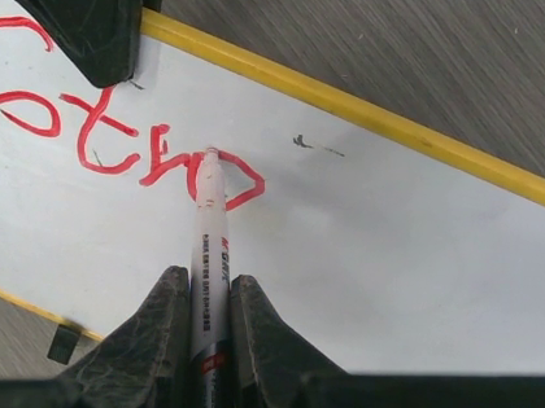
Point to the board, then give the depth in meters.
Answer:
(406, 250), 0.189 meters

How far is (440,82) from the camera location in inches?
13.26

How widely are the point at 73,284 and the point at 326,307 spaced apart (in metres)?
0.128

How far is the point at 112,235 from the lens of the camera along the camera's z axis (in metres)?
0.232

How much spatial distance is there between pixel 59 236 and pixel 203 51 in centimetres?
13.0

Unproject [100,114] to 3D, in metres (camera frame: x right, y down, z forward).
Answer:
(-0.057, -0.030, 0.182)

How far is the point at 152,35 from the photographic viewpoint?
155 mm

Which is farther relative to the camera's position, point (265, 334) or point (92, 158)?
point (92, 158)

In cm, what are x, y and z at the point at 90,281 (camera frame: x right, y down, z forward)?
(-8.8, 3.8, 26.3)

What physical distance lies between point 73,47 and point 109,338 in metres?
0.090

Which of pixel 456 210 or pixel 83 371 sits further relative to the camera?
pixel 456 210

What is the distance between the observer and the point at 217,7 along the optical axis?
1.090 ft

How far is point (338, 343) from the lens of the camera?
24.0 centimetres

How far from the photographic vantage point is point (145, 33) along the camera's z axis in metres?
0.155

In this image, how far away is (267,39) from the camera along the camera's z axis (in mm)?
333

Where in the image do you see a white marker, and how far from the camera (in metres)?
(208,237), 0.148 metres

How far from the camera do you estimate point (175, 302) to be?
0.117 m

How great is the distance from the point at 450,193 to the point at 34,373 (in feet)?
0.911

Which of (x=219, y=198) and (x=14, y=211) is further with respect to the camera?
(x=14, y=211)
